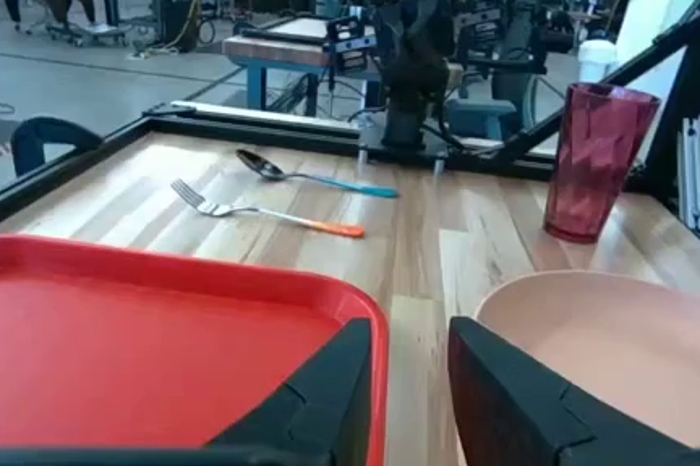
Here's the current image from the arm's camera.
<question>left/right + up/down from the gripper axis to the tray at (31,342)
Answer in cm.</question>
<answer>23.4 centimeters left and 11.8 centimeters down</answer>
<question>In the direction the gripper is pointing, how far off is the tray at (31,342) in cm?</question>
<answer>20.6 centimeters</answer>
